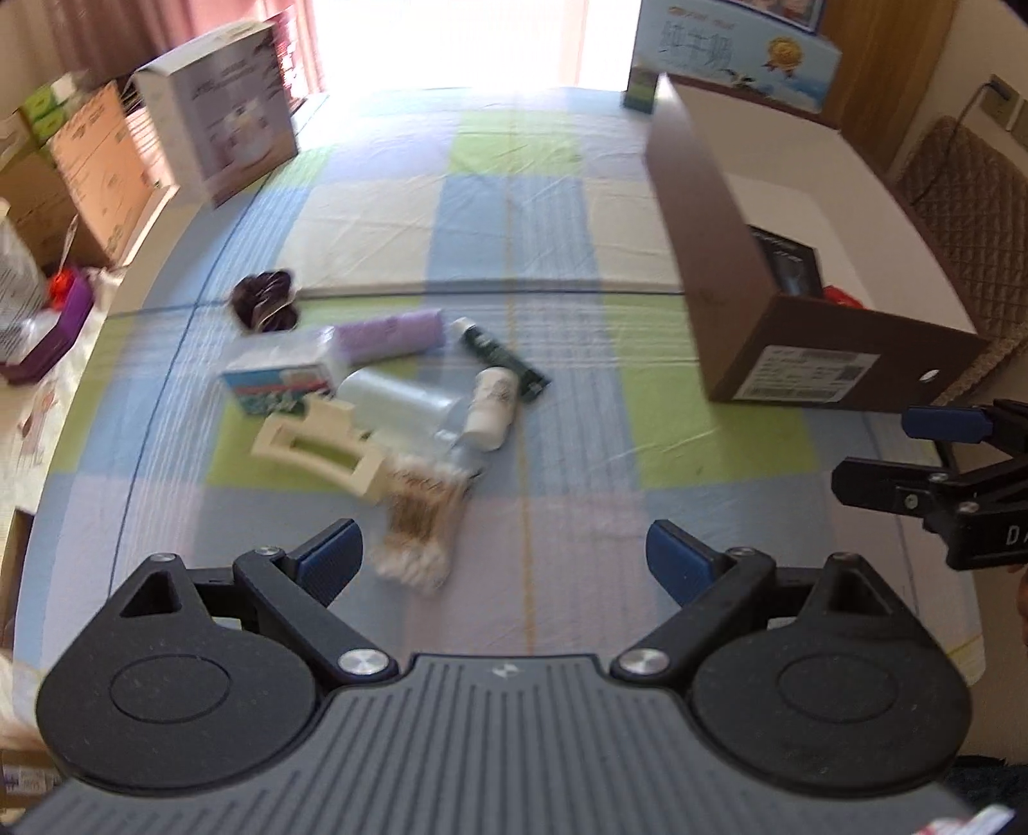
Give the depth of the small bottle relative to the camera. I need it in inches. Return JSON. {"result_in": 11.7}
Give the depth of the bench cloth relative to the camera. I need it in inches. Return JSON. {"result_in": 17.1}
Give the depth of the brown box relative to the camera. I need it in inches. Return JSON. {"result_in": 11.8}
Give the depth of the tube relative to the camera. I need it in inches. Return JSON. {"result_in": 13.2}
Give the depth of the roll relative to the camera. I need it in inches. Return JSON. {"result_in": 12.9}
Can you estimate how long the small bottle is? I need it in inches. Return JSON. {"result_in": 2.2}
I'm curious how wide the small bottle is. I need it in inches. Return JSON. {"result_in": 1.1}
